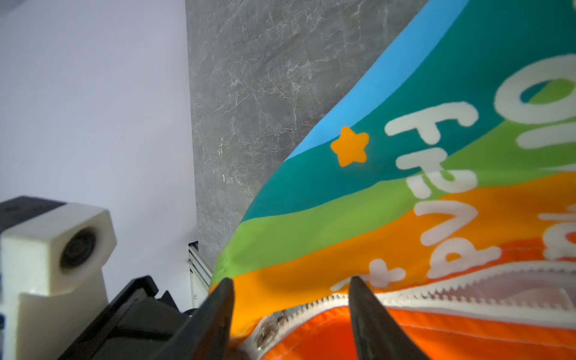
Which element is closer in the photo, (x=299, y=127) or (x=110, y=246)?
(x=110, y=246)

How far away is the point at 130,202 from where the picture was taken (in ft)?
1.562

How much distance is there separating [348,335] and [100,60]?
1.953 ft

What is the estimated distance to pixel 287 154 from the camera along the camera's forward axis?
249mm

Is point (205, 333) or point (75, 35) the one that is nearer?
point (205, 333)

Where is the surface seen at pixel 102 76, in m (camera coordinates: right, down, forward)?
(-0.388, -0.187, 0.416)

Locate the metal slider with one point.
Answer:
[268,329]

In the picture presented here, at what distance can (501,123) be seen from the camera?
0.272ft

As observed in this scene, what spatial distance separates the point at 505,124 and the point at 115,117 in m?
0.595

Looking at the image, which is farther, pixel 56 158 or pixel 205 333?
pixel 56 158

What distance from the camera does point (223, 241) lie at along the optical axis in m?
0.419

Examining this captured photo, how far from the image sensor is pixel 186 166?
0.546m

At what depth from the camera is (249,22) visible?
0.278m

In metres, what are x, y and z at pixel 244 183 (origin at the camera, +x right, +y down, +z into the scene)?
(-0.076, 0.015, 0.331)

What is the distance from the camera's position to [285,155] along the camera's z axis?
9.94 inches

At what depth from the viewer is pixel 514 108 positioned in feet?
0.265

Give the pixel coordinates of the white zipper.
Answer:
(451, 288)

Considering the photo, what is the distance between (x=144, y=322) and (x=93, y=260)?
0.047 m

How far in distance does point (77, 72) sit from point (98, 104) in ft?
0.191
